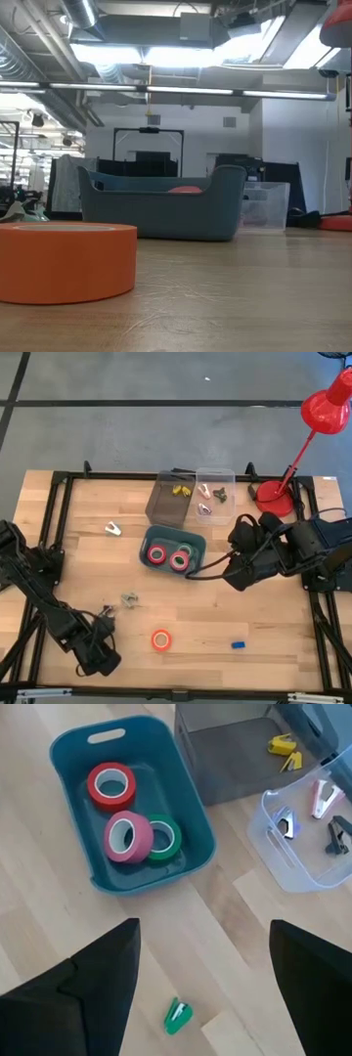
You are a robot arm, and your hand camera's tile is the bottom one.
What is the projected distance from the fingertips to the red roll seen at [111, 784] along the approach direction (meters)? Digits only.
0.349
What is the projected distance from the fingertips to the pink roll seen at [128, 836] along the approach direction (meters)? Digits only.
0.300
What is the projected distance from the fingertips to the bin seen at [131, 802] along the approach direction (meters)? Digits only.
0.339
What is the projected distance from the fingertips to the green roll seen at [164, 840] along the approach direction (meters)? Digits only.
0.322
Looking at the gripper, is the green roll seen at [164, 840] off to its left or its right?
left
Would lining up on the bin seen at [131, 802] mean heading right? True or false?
False.
